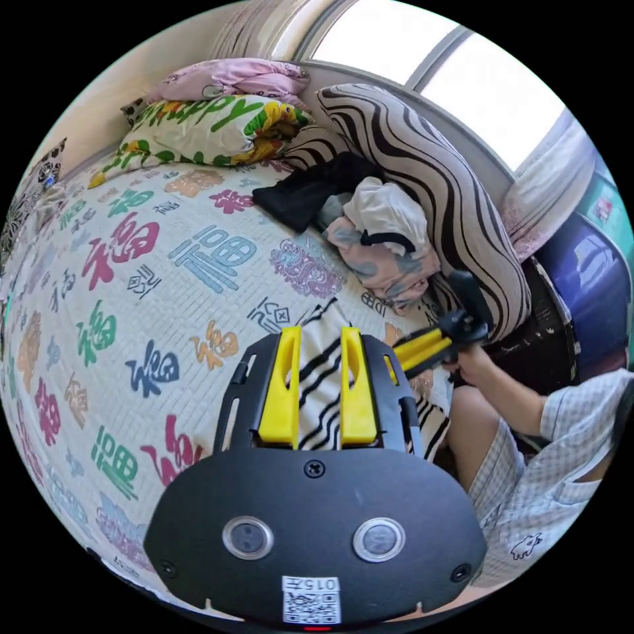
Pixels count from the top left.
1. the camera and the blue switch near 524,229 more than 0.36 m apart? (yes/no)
not in this picture
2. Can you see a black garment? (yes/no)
yes
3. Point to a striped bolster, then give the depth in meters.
430,178, 0.30 m
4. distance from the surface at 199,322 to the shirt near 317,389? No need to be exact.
0.20 m
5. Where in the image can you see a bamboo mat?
not in view
